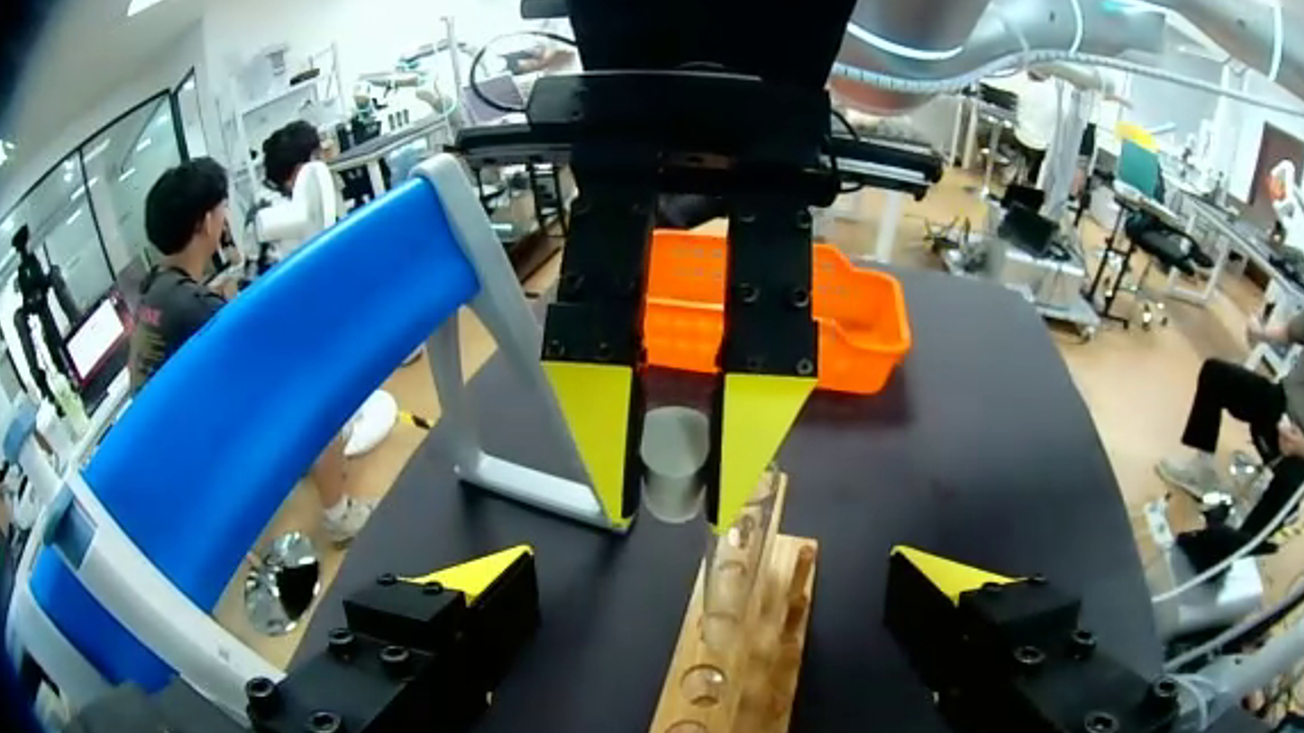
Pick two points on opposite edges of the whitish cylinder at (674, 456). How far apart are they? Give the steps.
True span ≈ 2.9 cm
Edge pixels: (674, 407), (674, 521)
Span in the image = 521 − 407 = 114 px
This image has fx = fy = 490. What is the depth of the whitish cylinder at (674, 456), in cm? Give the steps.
Distance = focal length × true span / span in the image = 490 × 2.9 / 114 = 12.5 cm
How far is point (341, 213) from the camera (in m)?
2.470
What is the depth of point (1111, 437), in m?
1.366
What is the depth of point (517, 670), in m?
0.262
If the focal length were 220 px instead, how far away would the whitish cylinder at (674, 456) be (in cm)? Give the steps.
Distance = focal length × true span / span in the image = 220 × 2.9 / 114 = 5.6 cm
